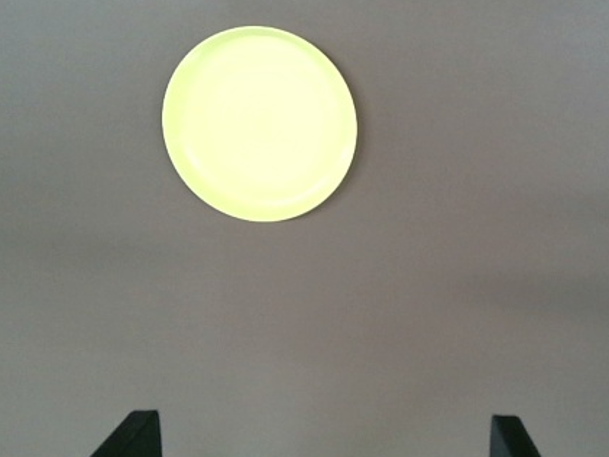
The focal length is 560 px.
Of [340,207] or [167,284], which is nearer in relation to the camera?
[340,207]

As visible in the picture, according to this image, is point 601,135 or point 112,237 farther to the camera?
point 112,237

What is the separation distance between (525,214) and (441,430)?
271 millimetres

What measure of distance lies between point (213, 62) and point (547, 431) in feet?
1.779

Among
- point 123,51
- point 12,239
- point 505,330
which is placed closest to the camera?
point 123,51

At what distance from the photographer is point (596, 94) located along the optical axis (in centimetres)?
50.5

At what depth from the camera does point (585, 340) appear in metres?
0.581

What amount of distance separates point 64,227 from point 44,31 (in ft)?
0.643

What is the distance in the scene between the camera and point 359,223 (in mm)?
574

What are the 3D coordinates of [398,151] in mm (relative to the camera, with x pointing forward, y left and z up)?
(547, -93, 77)

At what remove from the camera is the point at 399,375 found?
0.621m

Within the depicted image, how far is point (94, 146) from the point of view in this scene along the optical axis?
585mm

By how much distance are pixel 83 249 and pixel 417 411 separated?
408 mm

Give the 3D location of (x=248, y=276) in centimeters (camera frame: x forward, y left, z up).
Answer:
(60.7, 5.9, -5.1)

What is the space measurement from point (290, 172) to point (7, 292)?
1.127 ft

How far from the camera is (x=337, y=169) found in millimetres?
551

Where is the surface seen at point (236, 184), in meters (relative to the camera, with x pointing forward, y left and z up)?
(0.574, 0.067, 0.044)

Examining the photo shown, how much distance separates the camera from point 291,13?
0.522 metres

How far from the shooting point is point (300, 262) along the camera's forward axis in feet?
1.953

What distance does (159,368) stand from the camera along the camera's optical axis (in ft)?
2.149

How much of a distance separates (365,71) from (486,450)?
45.2cm

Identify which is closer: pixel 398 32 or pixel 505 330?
pixel 398 32

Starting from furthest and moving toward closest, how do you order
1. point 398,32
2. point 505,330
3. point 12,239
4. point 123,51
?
point 12,239 > point 505,330 > point 123,51 > point 398,32
